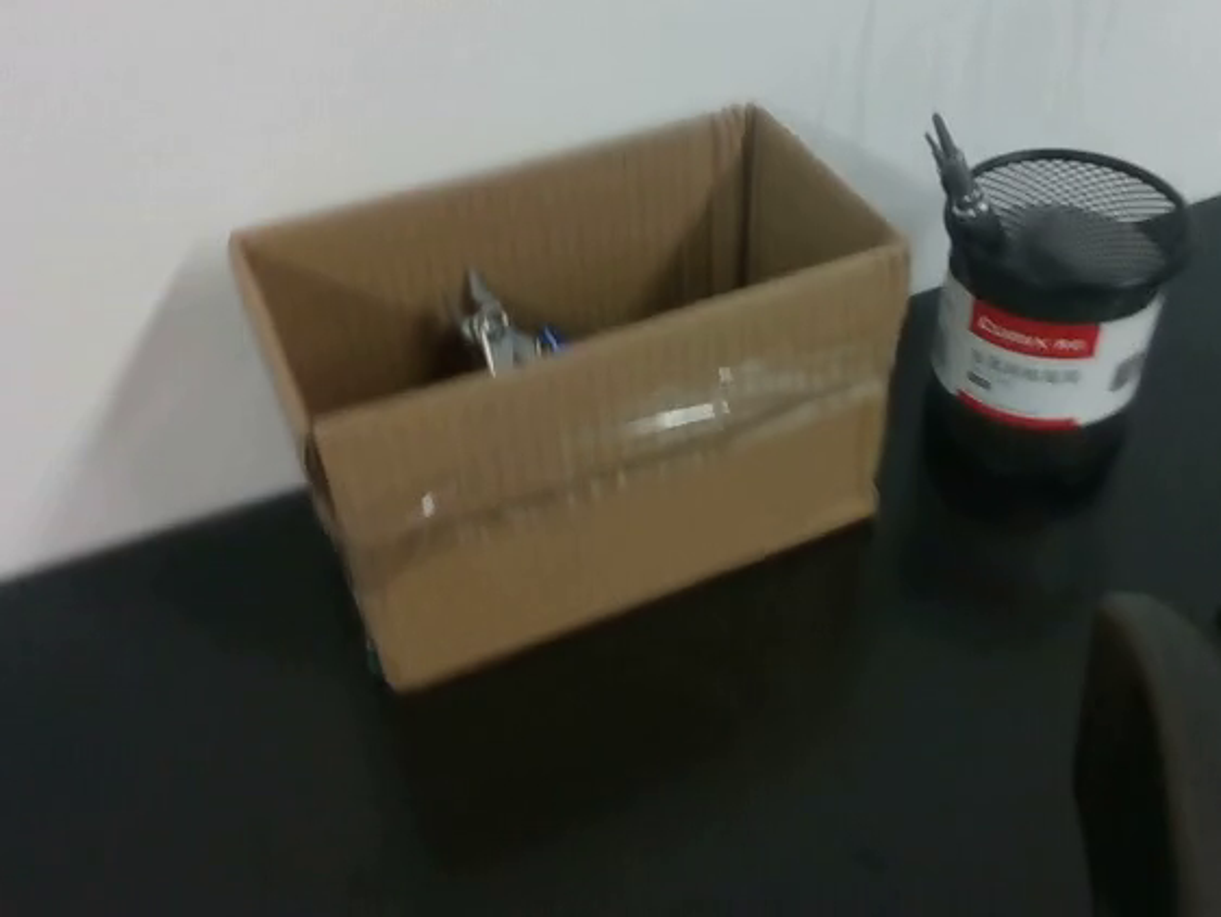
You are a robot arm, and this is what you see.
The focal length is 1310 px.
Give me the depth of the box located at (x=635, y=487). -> Looks like 0.45 m.
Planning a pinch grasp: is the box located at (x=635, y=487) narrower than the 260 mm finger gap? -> yep
